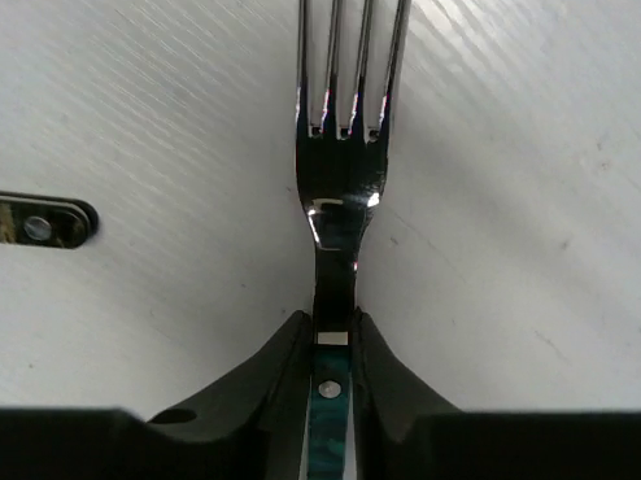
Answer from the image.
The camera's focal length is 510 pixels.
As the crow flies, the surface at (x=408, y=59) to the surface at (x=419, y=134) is 2 centimeters.
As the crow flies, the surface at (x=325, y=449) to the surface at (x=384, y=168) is 9 centimeters.
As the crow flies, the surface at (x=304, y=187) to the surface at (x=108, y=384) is 9 centimeters.
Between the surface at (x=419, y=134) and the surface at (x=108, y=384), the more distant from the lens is the surface at (x=108, y=384).
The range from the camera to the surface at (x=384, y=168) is 13 centimeters.
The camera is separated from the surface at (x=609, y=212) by 13 centimeters.
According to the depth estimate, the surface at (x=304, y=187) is 13 centimeters from the camera.
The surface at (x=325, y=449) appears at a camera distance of 16 centimeters.
